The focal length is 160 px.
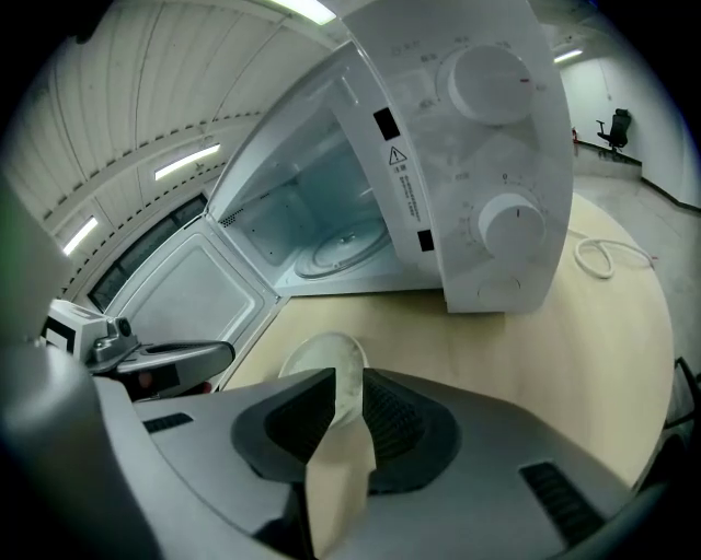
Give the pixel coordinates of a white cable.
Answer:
(600, 258)

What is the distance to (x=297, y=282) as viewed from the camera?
319 millimetres

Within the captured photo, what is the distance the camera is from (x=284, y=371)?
15.9 cm

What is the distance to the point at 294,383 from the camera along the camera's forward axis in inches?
3.19

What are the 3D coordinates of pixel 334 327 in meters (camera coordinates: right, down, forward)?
(-0.019, 0.063, 0.249)

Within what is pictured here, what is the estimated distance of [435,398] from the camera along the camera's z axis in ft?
0.200

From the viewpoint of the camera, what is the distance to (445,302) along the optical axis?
18.7cm

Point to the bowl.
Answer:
[320, 363]

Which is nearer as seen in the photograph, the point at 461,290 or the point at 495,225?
the point at 495,225

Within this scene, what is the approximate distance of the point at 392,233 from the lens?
0.157 metres

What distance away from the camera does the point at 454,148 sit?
0.065 m

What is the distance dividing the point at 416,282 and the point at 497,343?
109 mm

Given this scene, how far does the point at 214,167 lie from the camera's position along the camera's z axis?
293.0 cm

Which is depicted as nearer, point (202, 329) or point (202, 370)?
point (202, 370)

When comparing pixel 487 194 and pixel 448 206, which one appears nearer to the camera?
pixel 487 194

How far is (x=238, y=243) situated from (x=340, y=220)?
279 mm

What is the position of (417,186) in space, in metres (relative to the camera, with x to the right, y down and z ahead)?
(0.056, -0.079, 0.113)

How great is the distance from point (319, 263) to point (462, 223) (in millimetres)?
274

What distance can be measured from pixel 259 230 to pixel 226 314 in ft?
0.632
